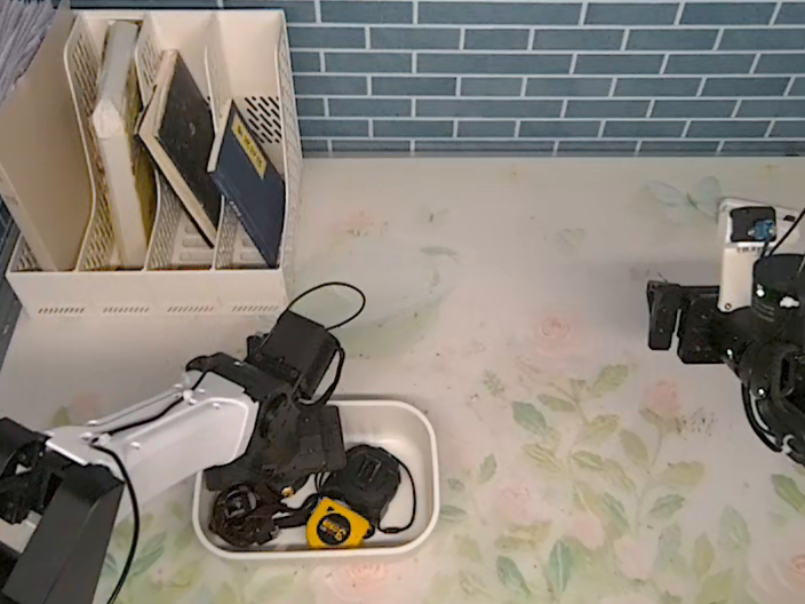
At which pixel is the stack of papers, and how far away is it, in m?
(17, 29), 0.944 m
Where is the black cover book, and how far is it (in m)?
(177, 133), 1.009 m
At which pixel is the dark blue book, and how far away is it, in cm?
(249, 179), 108.1 cm
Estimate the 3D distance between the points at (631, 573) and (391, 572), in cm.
24.6
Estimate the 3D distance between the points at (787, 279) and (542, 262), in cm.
50.6
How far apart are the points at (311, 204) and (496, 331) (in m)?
0.323
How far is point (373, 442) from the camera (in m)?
0.935
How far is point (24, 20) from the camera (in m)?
0.957
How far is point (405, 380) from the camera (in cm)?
100.2
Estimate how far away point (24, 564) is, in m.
0.453
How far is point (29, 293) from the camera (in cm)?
101.6
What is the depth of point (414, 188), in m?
1.208
